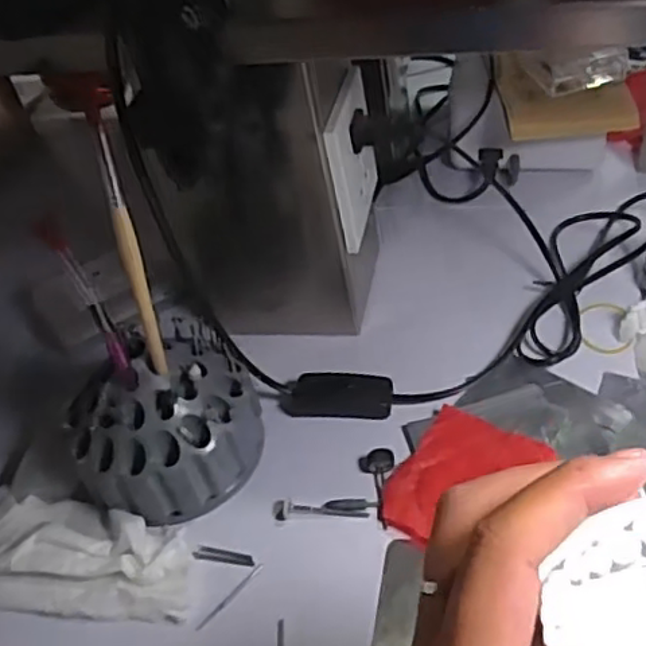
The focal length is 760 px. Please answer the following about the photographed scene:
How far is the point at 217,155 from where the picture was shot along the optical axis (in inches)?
13.63

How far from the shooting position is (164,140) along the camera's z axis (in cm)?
34.6

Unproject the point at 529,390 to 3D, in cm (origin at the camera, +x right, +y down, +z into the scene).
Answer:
(12.3, 4.0, 44.1)

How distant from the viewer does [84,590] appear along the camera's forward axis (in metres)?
0.41

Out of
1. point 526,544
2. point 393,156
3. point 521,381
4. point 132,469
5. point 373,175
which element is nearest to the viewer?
point 526,544

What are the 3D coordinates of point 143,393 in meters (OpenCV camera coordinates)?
(-0.091, 0.036, 0.407)

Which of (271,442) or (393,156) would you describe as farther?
(393,156)

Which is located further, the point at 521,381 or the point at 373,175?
the point at 373,175

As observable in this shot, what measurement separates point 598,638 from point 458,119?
472 mm

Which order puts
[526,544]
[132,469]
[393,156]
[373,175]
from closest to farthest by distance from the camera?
[526,544] < [132,469] < [373,175] < [393,156]

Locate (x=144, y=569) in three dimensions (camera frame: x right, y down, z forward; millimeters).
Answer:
(-89, 125, 404)

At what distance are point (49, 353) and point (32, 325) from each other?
36 mm

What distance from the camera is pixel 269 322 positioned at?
1.689 feet

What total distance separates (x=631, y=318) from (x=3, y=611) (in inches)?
15.09

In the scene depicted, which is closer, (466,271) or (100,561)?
(100,561)

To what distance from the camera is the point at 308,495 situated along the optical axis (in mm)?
428

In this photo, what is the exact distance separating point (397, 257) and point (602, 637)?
390 millimetres

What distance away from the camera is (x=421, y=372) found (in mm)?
483

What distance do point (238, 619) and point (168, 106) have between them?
24.7 cm

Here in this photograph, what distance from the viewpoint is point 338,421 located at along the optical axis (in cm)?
46.4

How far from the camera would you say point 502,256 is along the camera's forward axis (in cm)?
54.8

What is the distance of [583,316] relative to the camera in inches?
18.95

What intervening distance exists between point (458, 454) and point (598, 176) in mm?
307
